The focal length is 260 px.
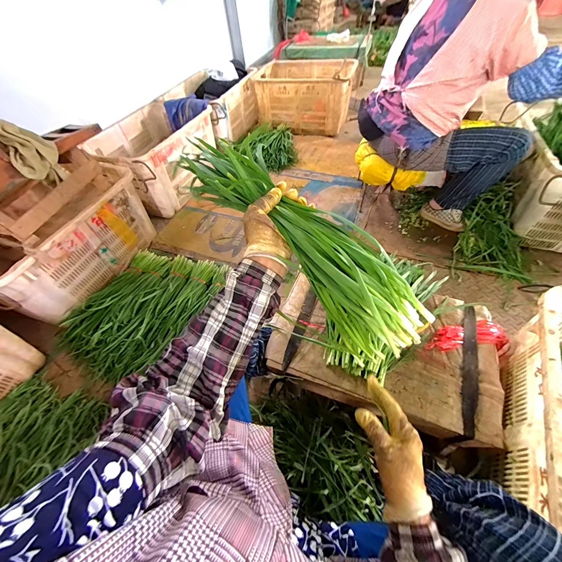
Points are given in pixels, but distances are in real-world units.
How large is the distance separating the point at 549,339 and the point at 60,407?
1232 millimetres

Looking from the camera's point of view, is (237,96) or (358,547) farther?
(237,96)

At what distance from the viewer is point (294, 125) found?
1.801 m

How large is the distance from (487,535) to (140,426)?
43.8 cm

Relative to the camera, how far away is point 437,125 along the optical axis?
0.904 metres

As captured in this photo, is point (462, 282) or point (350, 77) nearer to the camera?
point (462, 282)

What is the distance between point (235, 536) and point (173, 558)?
0.188ft

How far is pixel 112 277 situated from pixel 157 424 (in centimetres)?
106.1

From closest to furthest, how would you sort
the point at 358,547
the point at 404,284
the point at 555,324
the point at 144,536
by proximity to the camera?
the point at 144,536 < the point at 404,284 < the point at 358,547 < the point at 555,324

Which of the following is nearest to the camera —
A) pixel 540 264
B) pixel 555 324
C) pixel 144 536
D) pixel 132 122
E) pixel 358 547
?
pixel 144 536

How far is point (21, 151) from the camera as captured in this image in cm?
79.4

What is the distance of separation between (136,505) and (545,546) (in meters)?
0.458

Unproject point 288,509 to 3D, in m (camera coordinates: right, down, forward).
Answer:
(0.009, 0.287, 0.328)

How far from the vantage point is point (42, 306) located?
0.878 meters

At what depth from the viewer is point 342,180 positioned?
4.893ft

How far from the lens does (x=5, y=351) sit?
79.5 cm

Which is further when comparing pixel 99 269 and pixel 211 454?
pixel 99 269

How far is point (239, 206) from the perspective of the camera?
40.4cm

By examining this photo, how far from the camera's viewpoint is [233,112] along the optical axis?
1.663m

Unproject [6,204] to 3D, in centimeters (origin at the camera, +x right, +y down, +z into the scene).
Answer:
(-109.8, -30.7, 104.6)

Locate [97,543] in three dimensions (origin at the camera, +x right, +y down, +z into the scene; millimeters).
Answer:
(-121, 173, 172)

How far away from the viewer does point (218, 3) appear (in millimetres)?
1748

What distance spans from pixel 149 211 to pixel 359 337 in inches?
53.02
